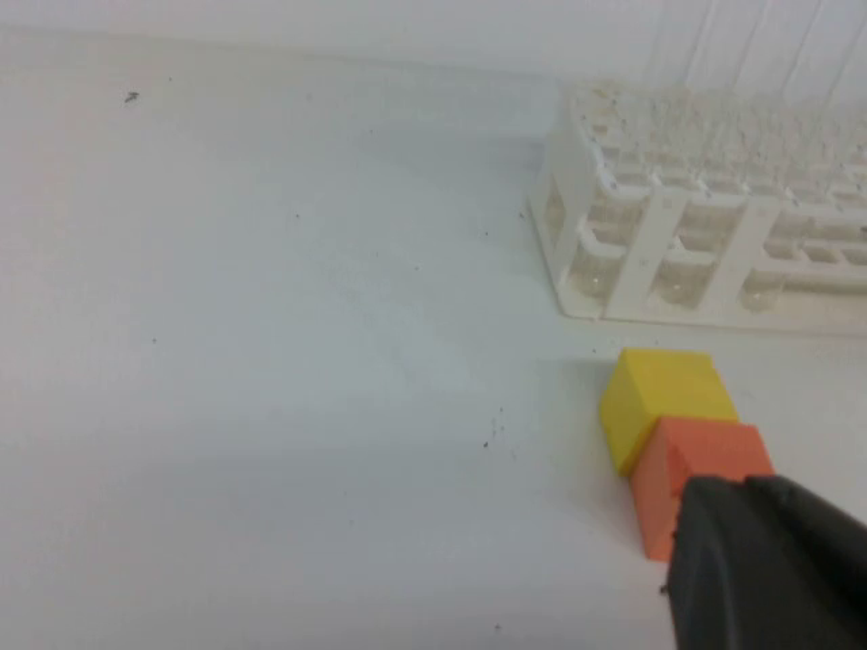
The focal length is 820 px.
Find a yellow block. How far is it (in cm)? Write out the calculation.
Pixel: (654, 382)
Edge pixels: (602, 423), (713, 368)
Span in the image = √((713 − 602)² + (423 − 368)²) = 124 px
Physical span ≈ 5.0 cm
Distance = focal length × physical span / span in the image = 820 × 5.0 / 124 = 33.1 cm
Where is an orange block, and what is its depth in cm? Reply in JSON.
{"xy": [684, 447], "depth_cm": 28.9}
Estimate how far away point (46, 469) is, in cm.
29.3
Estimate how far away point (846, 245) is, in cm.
40.9
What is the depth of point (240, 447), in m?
0.31
